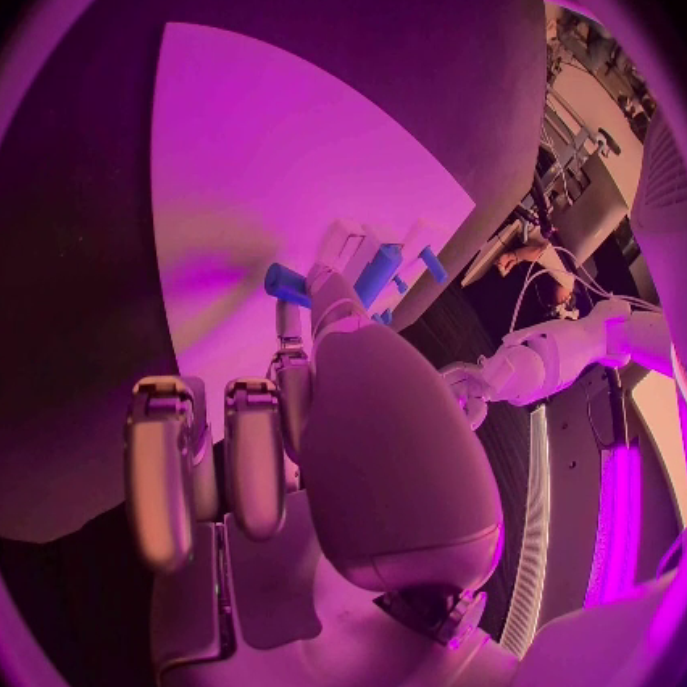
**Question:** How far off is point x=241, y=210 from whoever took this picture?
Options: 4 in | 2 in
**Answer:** 4 in

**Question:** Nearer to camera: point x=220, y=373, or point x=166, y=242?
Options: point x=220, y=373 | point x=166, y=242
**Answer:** point x=166, y=242

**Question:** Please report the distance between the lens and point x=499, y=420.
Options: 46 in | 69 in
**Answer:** 69 in

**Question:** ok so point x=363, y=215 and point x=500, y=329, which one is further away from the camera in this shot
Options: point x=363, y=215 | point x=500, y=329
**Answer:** point x=500, y=329

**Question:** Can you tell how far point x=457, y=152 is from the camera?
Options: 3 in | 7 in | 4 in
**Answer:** 7 in

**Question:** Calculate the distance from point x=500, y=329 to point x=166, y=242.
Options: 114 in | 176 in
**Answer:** 114 in

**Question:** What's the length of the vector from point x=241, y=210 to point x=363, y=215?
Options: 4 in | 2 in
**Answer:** 4 in

